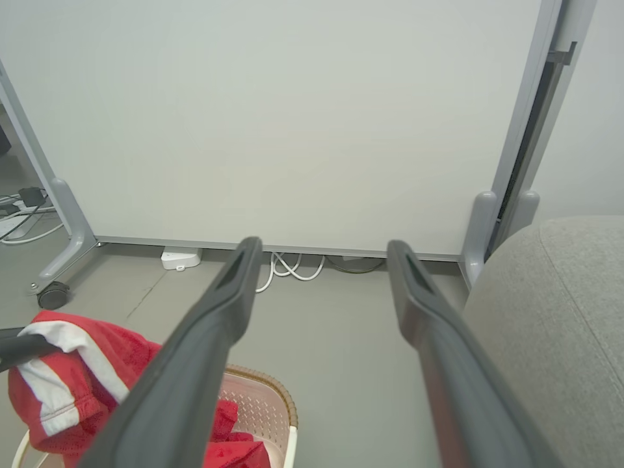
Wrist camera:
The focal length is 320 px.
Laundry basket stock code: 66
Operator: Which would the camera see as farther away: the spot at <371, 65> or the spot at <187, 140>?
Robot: the spot at <187, 140>
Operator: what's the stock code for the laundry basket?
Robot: The laundry basket's stock code is 66.
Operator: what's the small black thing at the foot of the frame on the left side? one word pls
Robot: Caster
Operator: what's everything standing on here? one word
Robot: Floor
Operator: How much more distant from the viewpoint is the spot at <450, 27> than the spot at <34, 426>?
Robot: roughly 9 in
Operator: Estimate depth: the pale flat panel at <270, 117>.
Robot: roughly 23 in
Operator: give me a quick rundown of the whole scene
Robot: A large white panel on a grey metal frame stands on a grey floor, with white cables and a small white box visible at its base. At lower left, red fabric with white stripes is held up by a dark gripper over a basket with more red fabric in it. A grey upholstered piece is on the right, and two grey gripper fingers reach in from the bottom.
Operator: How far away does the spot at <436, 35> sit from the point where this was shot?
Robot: roughly 18 in
